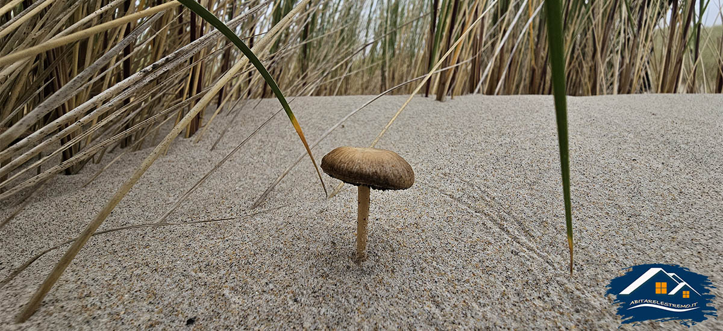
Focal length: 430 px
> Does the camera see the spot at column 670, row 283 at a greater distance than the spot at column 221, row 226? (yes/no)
No
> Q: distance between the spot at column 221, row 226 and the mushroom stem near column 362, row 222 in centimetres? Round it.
9
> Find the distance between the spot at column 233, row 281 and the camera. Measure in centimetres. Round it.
19
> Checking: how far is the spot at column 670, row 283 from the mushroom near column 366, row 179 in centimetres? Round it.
14
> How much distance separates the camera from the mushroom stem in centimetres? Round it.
20
